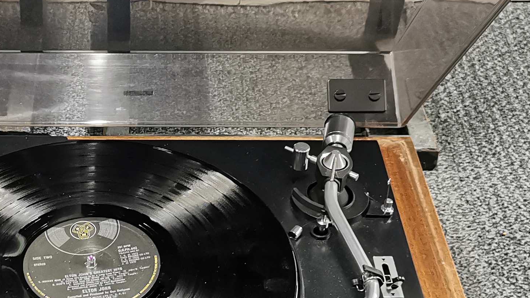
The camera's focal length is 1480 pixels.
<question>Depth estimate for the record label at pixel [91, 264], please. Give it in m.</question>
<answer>Around 1.078m</answer>
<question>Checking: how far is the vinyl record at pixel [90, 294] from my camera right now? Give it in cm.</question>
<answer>Around 105.4cm</answer>
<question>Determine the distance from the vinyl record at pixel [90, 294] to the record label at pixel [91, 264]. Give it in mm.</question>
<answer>Around 31mm</answer>
